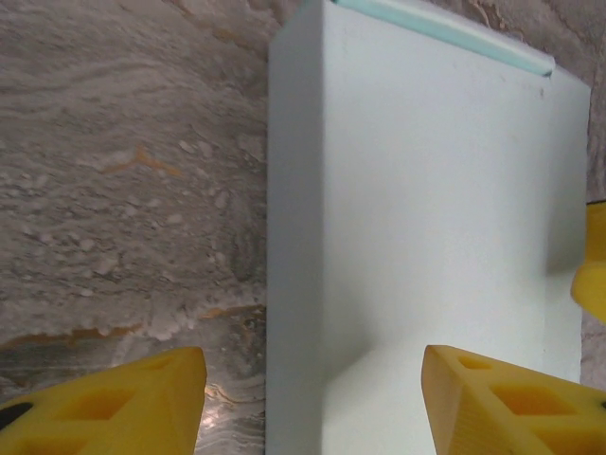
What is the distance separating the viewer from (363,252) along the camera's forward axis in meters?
0.098

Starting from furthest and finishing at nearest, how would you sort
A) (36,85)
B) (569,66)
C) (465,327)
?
(569,66), (465,327), (36,85)

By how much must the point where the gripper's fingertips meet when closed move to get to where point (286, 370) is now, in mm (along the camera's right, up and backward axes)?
(-8, -9, -22)

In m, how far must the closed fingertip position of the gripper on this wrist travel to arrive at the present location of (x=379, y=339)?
0.021

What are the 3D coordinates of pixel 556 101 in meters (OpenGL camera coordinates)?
(0.096, 0.049, -0.142)

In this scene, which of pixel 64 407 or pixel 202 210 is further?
pixel 202 210

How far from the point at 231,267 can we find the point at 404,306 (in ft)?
0.186

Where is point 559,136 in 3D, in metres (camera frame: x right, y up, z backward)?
(0.099, 0.036, -0.145)

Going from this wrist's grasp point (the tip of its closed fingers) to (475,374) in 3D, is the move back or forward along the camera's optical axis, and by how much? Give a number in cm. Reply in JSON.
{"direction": "back", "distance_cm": 2.0}

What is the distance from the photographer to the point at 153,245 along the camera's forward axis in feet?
0.365

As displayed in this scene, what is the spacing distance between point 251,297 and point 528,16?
0.211 metres

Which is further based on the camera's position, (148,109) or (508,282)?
(508,282)

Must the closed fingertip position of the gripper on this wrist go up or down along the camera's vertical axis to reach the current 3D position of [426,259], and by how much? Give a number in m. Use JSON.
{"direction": "up", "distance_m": 0.026}

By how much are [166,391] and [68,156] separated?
6.9cm

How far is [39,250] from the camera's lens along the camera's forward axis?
0.318 feet

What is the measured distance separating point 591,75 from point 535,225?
0.557ft

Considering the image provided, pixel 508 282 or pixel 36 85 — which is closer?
pixel 36 85

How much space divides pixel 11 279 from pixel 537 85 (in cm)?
17.8

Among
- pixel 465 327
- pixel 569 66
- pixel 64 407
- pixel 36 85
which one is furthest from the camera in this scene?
pixel 569 66

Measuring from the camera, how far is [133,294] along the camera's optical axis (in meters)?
0.109

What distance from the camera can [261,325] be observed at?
13.0 centimetres

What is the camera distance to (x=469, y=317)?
12.2 centimetres

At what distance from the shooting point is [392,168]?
102 millimetres

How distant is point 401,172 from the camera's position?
10.4 centimetres

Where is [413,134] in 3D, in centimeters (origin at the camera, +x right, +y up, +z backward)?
(3.0, 2.7, -10.5)

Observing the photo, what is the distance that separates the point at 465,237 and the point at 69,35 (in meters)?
0.128

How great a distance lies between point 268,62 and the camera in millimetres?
126
